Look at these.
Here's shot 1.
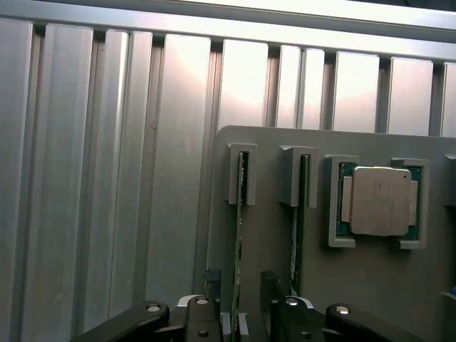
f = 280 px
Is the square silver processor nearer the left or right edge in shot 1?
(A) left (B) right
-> (B) right
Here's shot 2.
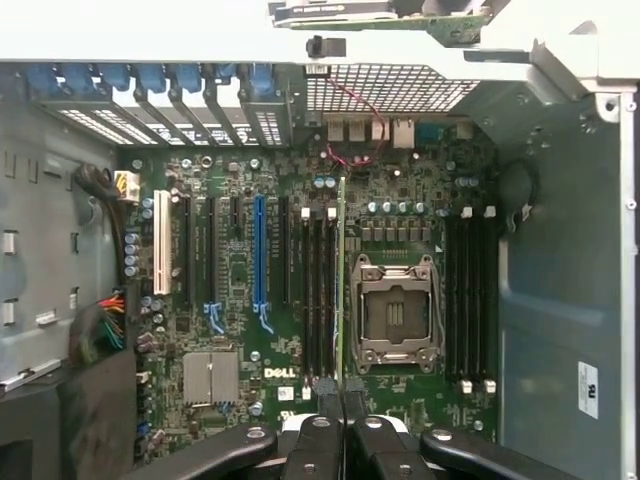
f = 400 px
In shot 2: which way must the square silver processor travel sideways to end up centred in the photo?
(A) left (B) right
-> (B) right
